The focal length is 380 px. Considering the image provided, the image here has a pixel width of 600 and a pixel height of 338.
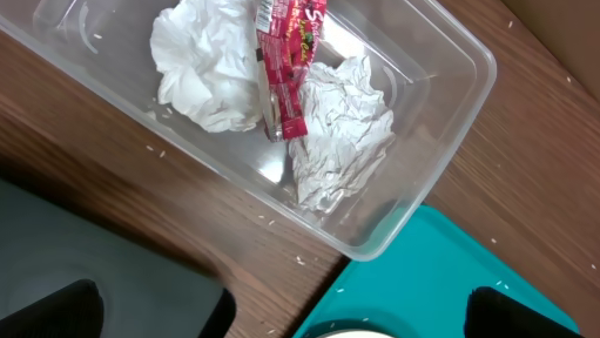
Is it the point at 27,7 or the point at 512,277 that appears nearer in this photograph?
the point at 27,7

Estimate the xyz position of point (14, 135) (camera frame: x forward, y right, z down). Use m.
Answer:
(0.311, -0.242, -0.028)

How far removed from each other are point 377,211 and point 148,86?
0.732 feet

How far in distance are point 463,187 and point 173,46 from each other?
0.323 metres

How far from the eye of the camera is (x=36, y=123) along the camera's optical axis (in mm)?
314

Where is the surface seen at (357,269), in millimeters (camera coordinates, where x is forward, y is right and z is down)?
(392, 59, 102)

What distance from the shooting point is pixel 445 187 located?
1.348 feet

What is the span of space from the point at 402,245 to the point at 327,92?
7.09 inches

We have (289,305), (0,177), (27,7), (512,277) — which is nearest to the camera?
(27,7)

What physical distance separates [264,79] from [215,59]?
0.156ft

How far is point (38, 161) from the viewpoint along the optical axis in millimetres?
317

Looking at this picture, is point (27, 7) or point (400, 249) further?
point (400, 249)

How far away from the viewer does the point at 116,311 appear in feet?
1.114

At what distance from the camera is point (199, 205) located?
35.3 cm

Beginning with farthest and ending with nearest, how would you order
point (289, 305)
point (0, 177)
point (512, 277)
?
point (512, 277) → point (289, 305) → point (0, 177)

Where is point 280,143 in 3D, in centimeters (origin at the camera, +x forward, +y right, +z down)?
(36.0, -1.9, -2.4)

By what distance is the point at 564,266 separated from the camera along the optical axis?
1.501 feet

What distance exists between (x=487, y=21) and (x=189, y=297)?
41.1 centimetres

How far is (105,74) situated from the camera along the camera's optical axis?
1.050 ft

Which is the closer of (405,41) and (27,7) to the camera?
(27,7)

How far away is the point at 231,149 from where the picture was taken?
13.83 inches

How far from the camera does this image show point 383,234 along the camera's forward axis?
280mm

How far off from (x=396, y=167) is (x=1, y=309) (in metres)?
0.364
